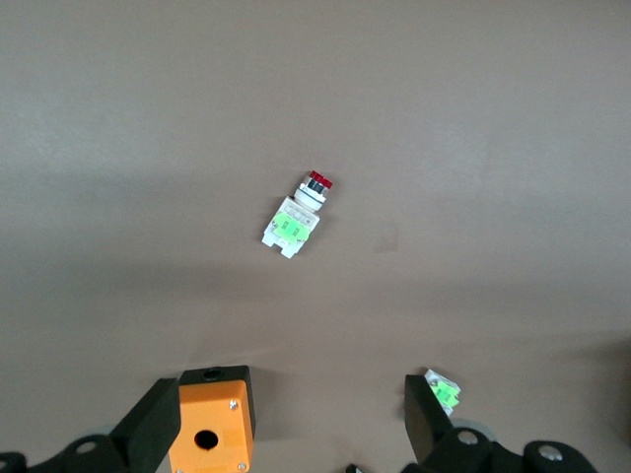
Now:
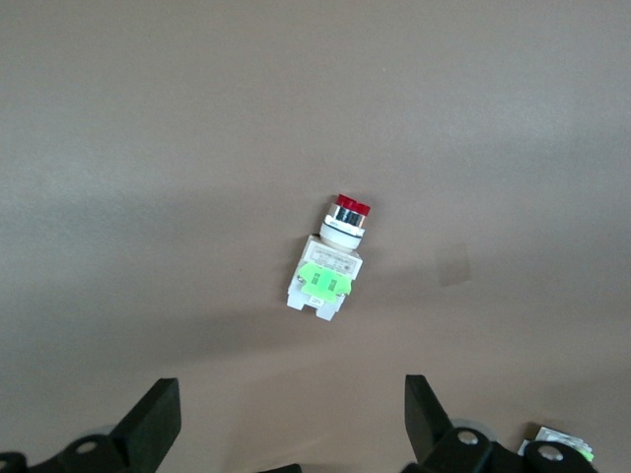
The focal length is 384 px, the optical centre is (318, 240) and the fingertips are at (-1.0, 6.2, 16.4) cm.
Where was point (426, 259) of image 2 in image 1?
[367, 230]
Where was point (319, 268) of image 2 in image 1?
[289, 218]
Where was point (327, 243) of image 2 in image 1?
[298, 202]
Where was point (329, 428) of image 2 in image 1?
[276, 342]
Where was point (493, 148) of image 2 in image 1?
[428, 160]
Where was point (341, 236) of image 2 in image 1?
[308, 199]
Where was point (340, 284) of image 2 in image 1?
[301, 232]
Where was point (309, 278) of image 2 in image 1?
[280, 224]
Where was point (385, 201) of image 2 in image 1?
[345, 182]
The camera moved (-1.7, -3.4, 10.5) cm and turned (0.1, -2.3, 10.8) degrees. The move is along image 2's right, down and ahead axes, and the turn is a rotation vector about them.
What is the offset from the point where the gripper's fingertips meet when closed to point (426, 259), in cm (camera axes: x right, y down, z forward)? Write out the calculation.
Same point in image 1: (367, 230)
Lens distortion: small
Without the rotation = (367, 230) rotated by (-0.1, 2.3, -10.8) degrees = (380, 220)
Parallax in x = 380 - 426 = -46 px
Pixels from centre = 380 - 318 = 62 px
Depth = (focal length * move right - pixels from centre * move ahead) / parallax = (384 * (-1.7) - 62 * 10.5) / (-46) = (-652.8 - 651) / (-46) = -1303.8 / (-46) = 28.3 cm
Right of the camera = (x - centre x) * depth / focal length = (426 - 318) * 28.3 / 384 = 8.0 cm
Down from the camera = (y - centre y) * depth / focal length = (259 - 240) * 28.3 / 384 = 1.4 cm
Offset = (right, down, depth) - fingertips = (8.0, 1.4, 28.3) - (-1.0, 6.2, 16.4) = (9.0, -4.8, 11.9) cm
If I closed now, would that point be between the fingertips? no
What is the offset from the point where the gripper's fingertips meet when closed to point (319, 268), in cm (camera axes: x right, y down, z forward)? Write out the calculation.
Same point in image 1: (289, 218)
Lens distortion: small
Without the rotation = (289, 218) rotated by (-0.1, 2.3, -10.8) degrees = (301, 223)
Parallax in y = 223 - 268 = -45 px
Pixels from centre = 223 - 240 = -17 px
Depth = (focal length * move down - pixels from centre * move ahead) / parallax = (384 * (-3.4) - (-17) * 10.5) / (-45) = (-1305.6 - (-178.5)) / (-45) = -1127.1 / (-45) = 25.0 cm
Right of the camera = (x - centre x) * depth / focal length = (319 - 318) * 25.0 / 384 = 0.1 cm
Down from the camera = (y - centre y) * depth / focal length = (268 - 240) * 25.0 / 384 = 1.8 cm
Offset = (right, down, depth) - fingertips = (0.1, 1.8, 25.0) - (-1.0, 6.2, 16.4) = (1.1, -4.4, 8.6) cm
If I closed now, would that point be between the fingertips? no
